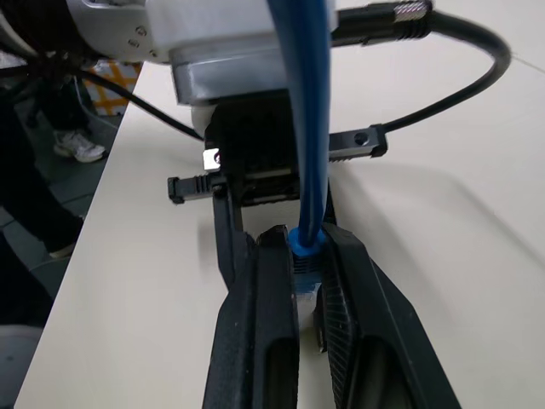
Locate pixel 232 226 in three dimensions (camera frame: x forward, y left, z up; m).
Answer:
(0.134, 0.015, -0.007)

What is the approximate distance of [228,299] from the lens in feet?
0.226

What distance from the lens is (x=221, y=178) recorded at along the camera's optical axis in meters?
0.130

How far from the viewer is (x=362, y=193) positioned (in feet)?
0.702

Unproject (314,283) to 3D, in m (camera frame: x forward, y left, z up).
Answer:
(0.096, -0.013, -0.021)

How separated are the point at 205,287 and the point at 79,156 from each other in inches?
45.95

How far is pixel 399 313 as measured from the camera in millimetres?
64

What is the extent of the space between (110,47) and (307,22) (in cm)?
15.5

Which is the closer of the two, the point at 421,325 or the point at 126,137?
the point at 421,325

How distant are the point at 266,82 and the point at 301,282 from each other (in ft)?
0.181

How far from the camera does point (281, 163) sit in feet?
0.424

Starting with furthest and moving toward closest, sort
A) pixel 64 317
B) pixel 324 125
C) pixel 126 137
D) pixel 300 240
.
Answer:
pixel 126 137, pixel 64 317, pixel 300 240, pixel 324 125

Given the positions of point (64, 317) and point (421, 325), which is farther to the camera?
point (64, 317)

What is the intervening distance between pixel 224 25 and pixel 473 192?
19.3cm

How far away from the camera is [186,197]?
0.509ft

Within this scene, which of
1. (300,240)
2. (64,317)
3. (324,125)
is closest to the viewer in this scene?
(324,125)

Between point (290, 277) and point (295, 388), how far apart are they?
20mm

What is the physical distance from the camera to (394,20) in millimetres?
95

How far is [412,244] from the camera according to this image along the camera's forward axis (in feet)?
0.604

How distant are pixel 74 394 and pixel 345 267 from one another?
0.140 m

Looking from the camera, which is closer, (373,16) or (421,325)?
(421,325)

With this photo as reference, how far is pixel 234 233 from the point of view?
0.432 ft

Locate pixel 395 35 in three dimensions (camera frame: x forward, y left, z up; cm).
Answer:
(9.9, -3.7, 5.2)
